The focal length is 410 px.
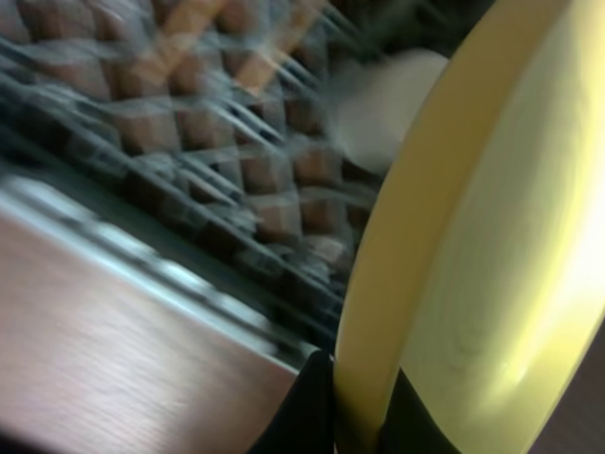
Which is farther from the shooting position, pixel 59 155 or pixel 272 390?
pixel 272 390

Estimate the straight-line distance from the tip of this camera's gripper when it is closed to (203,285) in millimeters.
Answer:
196

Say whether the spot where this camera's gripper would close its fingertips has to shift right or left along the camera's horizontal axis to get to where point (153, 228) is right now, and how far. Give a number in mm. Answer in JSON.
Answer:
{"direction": "left", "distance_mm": 108}

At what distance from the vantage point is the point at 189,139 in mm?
293

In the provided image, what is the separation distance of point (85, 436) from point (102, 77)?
0.866ft

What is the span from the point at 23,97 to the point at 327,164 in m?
0.202

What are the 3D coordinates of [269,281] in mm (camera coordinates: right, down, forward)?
(-25, 42, 321)

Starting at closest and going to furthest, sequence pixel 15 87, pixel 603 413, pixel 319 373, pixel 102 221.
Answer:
1. pixel 319 373
2. pixel 102 221
3. pixel 15 87
4. pixel 603 413

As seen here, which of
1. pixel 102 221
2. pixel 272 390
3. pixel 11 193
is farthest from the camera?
pixel 272 390

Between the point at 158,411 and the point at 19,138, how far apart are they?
22.0cm

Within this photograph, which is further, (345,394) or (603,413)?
(603,413)

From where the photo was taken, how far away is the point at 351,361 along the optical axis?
7.1cm

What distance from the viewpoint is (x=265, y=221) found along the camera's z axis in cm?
31.6

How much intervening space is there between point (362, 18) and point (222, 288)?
0.223 metres

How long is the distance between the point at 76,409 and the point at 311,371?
313 millimetres

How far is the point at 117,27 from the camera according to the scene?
0.277 m

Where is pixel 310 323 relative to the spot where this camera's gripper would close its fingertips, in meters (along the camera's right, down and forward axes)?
(-0.001, 0.044, 0.237)

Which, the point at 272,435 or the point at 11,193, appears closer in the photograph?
the point at 272,435

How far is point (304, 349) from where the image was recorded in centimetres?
32.5

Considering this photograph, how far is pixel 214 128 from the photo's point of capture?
0.969ft

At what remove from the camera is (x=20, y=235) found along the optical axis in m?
0.296

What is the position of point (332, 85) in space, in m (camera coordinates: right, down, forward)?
(0.023, -0.107, 0.307)

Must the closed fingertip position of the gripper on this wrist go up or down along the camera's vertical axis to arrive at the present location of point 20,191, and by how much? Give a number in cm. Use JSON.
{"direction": "up", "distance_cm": 5.1}

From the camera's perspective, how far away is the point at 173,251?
0.921 ft

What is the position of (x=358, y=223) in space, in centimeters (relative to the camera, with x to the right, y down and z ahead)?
(4.6, -0.3, 33.3)

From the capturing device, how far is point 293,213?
0.320 meters

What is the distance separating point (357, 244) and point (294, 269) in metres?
0.056
